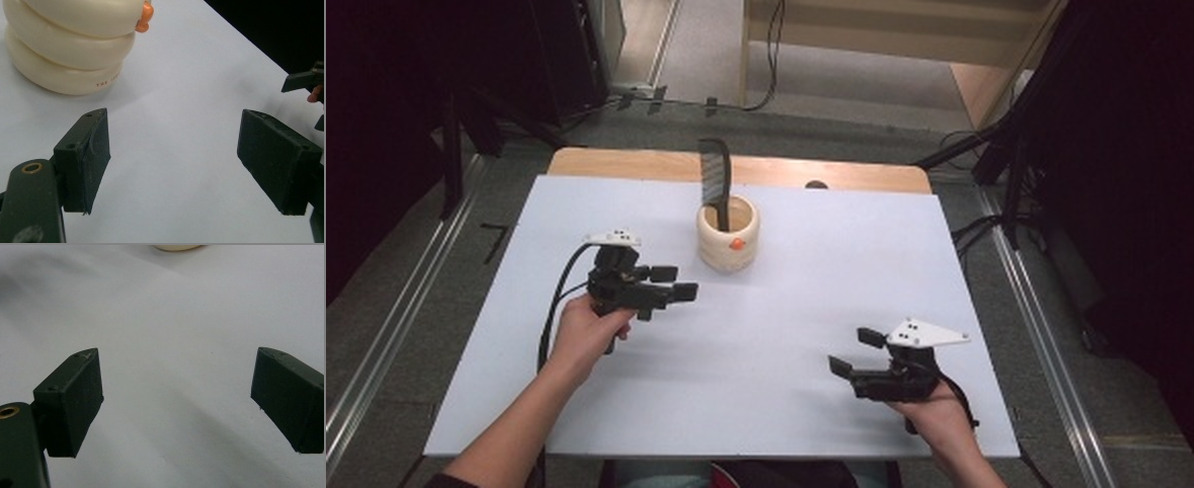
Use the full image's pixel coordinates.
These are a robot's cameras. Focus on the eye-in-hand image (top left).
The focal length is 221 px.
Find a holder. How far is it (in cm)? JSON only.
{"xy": [71, 42], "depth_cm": 15.1}
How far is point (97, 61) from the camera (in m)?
0.168
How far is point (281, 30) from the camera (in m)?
1.006
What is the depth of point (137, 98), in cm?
23.7
